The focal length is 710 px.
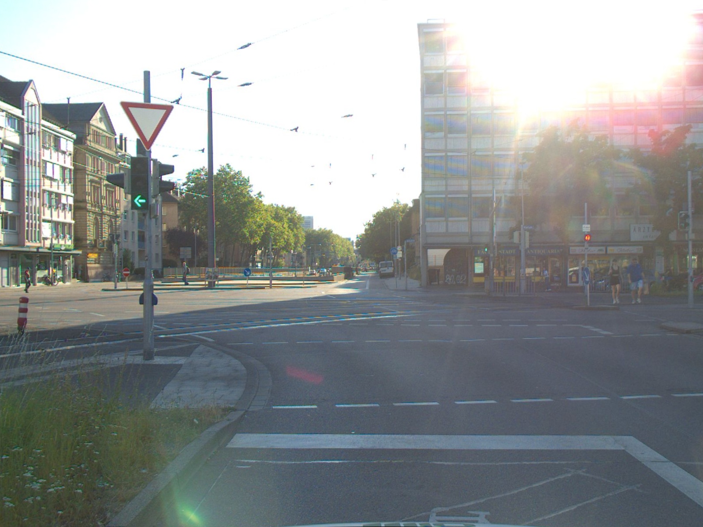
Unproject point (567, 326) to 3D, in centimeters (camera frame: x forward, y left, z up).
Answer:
(1757, -540, -151)

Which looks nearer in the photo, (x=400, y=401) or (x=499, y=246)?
(x=400, y=401)

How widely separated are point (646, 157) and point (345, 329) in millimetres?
36630

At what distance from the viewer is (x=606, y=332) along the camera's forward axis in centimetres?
1617

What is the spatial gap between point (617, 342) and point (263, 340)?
23.8 feet

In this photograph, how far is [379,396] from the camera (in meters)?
8.49

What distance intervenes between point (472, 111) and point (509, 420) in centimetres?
4974

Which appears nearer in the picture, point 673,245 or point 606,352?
point 606,352

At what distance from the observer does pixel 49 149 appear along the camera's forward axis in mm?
77075

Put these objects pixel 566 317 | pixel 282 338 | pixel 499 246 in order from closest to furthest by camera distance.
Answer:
pixel 282 338, pixel 566 317, pixel 499 246

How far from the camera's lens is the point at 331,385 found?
362 inches

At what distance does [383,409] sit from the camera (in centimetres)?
779

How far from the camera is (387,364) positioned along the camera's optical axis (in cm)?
1124

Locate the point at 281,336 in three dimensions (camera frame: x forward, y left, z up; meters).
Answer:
(15.63, 1.53, -1.52)

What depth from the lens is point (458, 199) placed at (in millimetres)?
54692

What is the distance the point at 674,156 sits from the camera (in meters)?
46.5

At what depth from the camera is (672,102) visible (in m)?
52.8

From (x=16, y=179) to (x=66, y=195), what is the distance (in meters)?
10.3

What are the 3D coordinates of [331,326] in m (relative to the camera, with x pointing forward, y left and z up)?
(18.02, 0.52, -1.53)

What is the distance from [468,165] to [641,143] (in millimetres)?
13180

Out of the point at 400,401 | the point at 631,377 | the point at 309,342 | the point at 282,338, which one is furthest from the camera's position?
the point at 282,338

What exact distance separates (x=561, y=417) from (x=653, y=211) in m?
44.9
